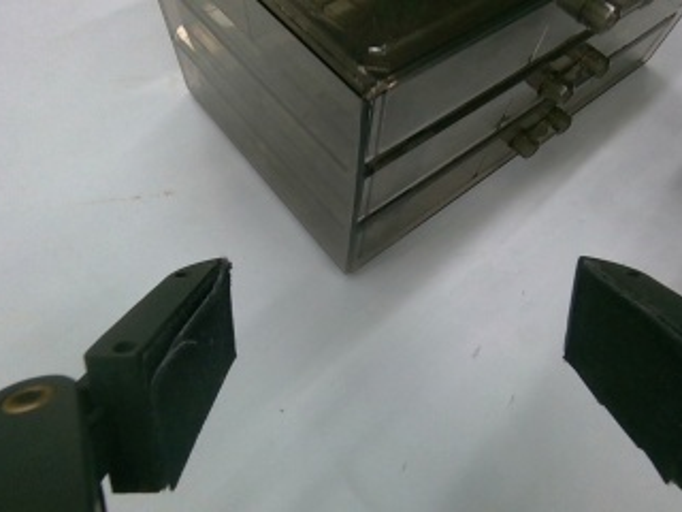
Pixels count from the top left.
The distance from the surface at (636, 146) to the surface at (589, 165) is 3 cm.
The distance from the surface at (152, 308) to the surface at (523, 342) is 16 cm.
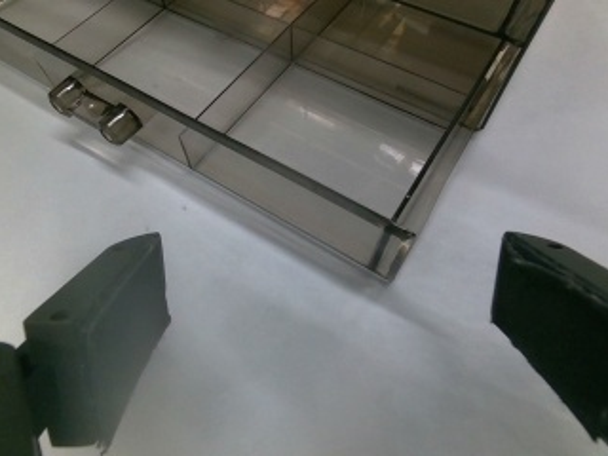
The distance from the surface at (261, 156) to the surface at (458, 413) is 8 cm.
The distance from the surface at (249, 173) to the surface at (105, 183) is 6 cm.
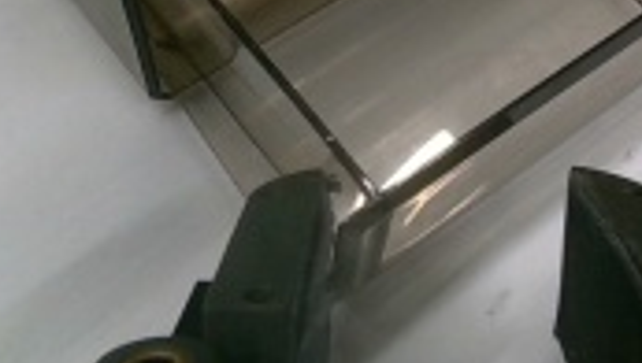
The distance from the surface at (554, 287) to the surface at (454, 42) is 5 cm.
The distance from the surface at (398, 64) to the surface at (302, 342) is 8 cm.
